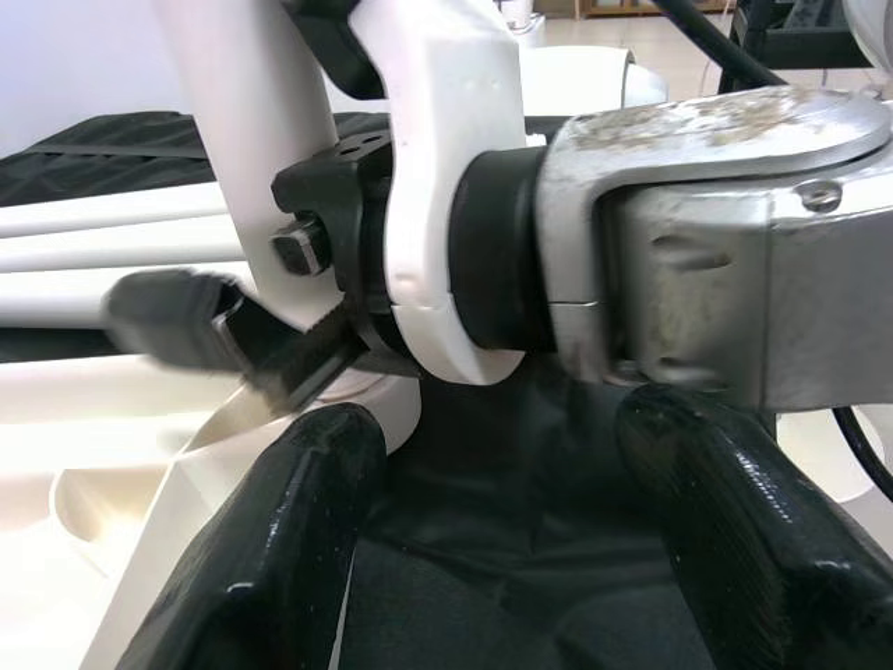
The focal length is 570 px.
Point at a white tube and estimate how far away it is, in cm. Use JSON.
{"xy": [249, 70], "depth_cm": 13.4}
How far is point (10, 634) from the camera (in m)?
0.167
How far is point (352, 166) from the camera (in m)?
0.112
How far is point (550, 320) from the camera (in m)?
0.104
